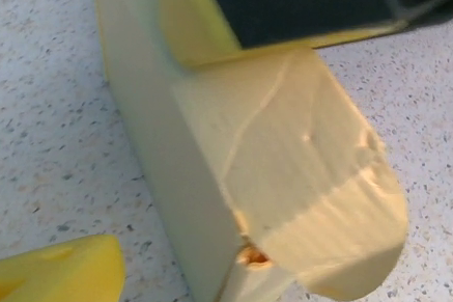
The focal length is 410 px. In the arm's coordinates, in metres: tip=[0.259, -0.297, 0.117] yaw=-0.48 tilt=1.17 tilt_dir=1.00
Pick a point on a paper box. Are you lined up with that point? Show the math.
Paper box: pixel (277, 192)
Where the gripper would land if it went straight down: (290, 257)
Gap right in the image ≈ -0.005 m
Gap up in the image ≈ 0.013 m
Image right, in the arm's axes = (cos(yaw), sin(yaw)) = (cos(-0.48), sin(-0.48)) = (0.887, -0.462)
Image up, in the arm's axes = (-sin(yaw), cos(yaw)) = (0.462, 0.887)
Move = gap right × image right + gap up × image up = -0.005 × (0.887, -0.462) + 0.013 × (0.462, 0.887) = (0.002, 0.014) m
Goal = tip + move = (0.259, -0.297) + (0.002, 0.014) = (0.261, -0.283) m
Distance to move = √(0.002² + 0.014²) = 0.014 m
Lined up (within 0.02 m)? 0.014 < 0.02, so yes
